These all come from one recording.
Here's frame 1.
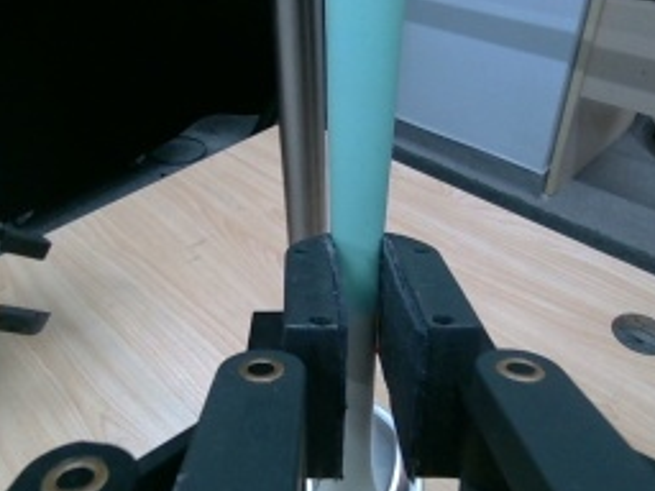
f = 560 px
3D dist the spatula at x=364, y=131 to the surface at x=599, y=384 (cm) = 45.2
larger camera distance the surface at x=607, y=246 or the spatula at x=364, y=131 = surface at x=607, y=246
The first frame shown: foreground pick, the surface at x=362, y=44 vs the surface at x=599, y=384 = surface at x=362, y=44
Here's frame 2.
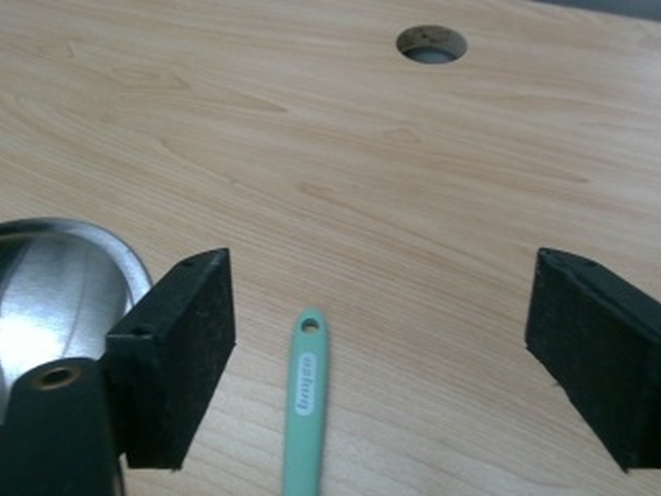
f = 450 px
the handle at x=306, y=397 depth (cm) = 16.7
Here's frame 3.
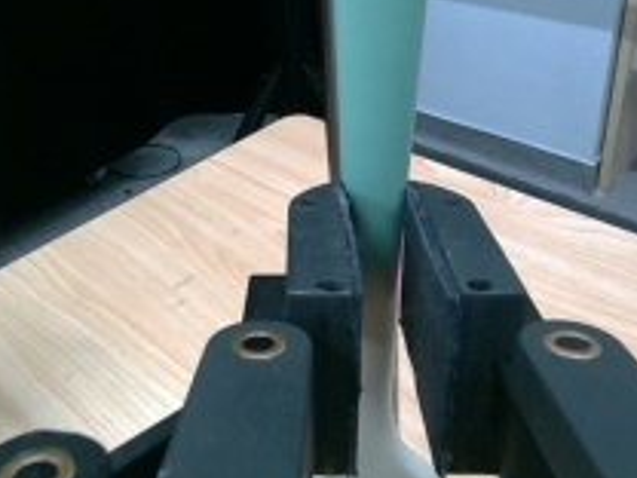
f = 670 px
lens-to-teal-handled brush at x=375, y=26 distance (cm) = 8.0
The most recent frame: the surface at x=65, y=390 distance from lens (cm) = 47.9
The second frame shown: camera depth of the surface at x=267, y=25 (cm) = 33.8
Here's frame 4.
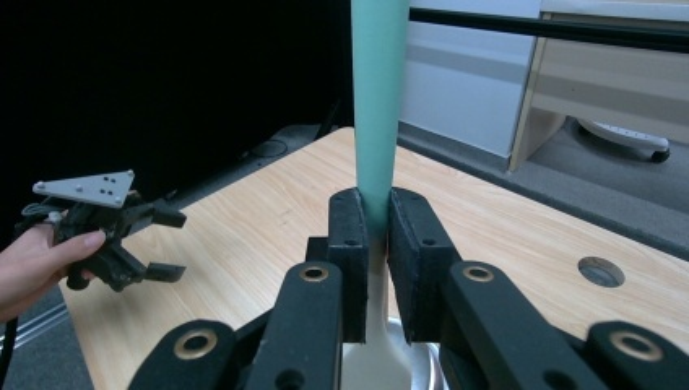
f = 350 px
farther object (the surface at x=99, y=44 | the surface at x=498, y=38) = surface at x=498, y=38
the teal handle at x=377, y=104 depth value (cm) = 8.0
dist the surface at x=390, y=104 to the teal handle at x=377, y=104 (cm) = 0.3
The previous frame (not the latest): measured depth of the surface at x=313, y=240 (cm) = 8.7
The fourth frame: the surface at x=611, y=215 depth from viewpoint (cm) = 137.8
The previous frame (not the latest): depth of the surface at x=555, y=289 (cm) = 52.0
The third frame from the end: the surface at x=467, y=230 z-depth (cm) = 21.7
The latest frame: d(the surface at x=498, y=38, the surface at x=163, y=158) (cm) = 146.0
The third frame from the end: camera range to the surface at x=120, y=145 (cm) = 26.8
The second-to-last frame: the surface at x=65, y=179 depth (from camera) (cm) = 168.6
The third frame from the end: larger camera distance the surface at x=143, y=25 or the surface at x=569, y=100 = surface at x=143, y=25
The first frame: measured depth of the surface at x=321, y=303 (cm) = 8.1
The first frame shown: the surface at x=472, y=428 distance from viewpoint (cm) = 7.6
